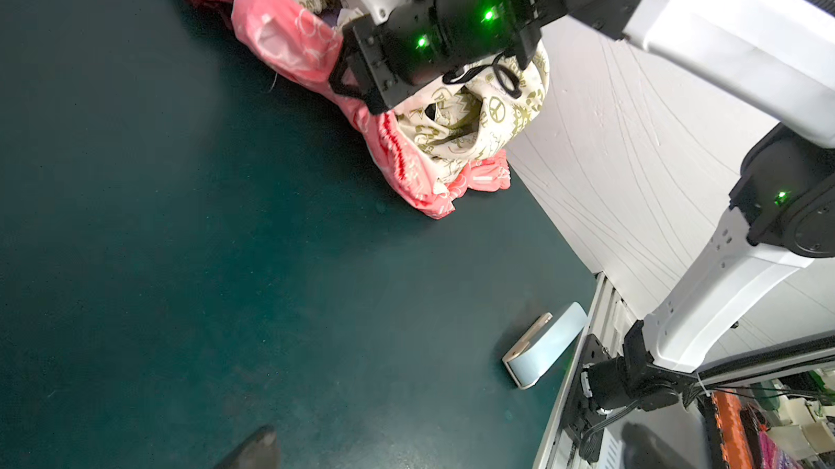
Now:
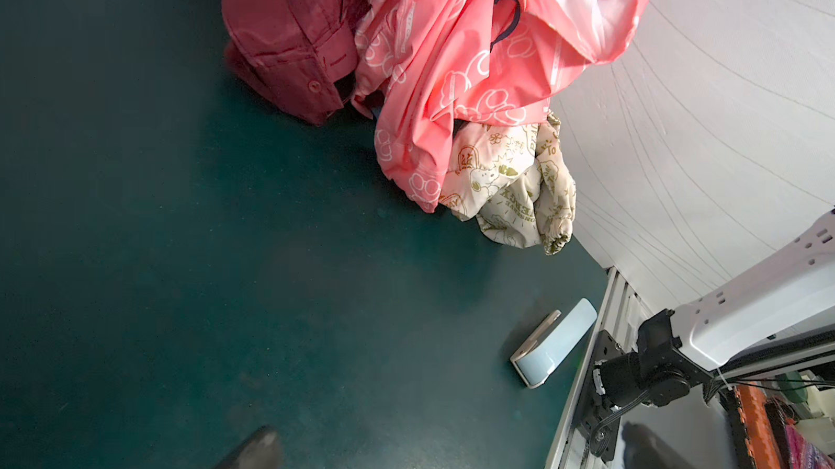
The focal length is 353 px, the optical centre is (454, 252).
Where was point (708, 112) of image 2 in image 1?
[701, 126]
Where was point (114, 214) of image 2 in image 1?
[107, 196]
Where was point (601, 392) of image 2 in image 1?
[588, 395]
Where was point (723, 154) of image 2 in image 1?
[713, 168]
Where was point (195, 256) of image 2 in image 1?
[191, 243]
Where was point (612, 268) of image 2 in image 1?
[601, 273]
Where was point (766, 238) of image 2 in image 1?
hidden
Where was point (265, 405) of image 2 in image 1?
[260, 399]
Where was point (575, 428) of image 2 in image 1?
[562, 429]
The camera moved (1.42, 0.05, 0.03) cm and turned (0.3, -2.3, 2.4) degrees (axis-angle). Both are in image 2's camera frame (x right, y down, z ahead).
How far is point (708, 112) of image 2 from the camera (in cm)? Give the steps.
Same point in image 1: (701, 126)
Lens distortion: small, but non-square pixels can throw off triangulation
Depth by eye ≈ 55.9 cm
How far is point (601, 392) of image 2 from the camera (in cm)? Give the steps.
Same point in image 1: (588, 395)
Lens distortion: small, but non-square pixels can throw off triangulation
Depth by eye ≈ 50.3 cm
